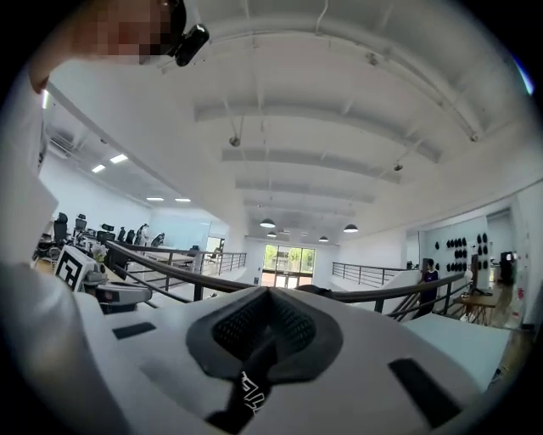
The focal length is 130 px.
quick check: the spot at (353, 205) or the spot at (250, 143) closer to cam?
the spot at (250, 143)
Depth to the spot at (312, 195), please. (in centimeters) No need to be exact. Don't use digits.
four hundred eighty-two centimetres
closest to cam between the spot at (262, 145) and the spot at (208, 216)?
the spot at (262, 145)
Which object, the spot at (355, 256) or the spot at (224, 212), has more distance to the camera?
the spot at (355, 256)
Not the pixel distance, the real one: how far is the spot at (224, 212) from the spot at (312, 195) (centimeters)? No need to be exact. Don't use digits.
three hundred forty-five centimetres
